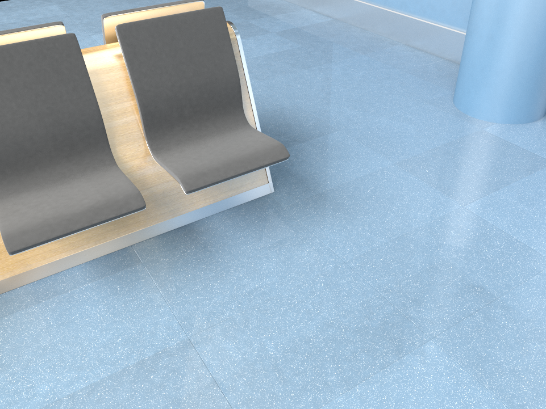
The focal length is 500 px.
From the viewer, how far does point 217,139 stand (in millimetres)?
2301

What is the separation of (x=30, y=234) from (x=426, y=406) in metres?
1.44

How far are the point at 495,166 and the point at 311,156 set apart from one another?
40.0 inches

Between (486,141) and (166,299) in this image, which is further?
(486,141)

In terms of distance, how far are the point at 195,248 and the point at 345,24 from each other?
11.7 ft

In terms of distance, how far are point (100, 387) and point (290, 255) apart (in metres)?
0.92

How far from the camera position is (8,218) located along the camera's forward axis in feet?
5.98

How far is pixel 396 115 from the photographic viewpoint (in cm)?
332

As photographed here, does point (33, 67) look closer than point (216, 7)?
Yes

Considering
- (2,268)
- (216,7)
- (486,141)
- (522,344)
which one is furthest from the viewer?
(486,141)

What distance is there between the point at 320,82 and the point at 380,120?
75 cm

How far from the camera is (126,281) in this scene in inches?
83.2

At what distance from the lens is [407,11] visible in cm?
437

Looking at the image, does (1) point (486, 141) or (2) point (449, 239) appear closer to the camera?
(2) point (449, 239)

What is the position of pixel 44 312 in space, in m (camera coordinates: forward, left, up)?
(1.98, 0.90, -0.43)

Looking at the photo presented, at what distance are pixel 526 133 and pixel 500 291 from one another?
1.48 metres

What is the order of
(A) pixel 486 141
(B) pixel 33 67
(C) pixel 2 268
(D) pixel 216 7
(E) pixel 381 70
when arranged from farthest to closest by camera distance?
(E) pixel 381 70
(A) pixel 486 141
(D) pixel 216 7
(C) pixel 2 268
(B) pixel 33 67

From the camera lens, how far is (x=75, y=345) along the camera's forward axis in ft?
6.06

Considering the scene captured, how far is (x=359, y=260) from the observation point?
2181mm

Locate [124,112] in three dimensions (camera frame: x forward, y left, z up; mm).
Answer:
(2183, 646, 402)

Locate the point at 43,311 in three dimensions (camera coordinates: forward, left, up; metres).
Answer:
(1.99, 0.90, -0.42)

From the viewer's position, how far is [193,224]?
2415 mm

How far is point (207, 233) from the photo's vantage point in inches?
93.0
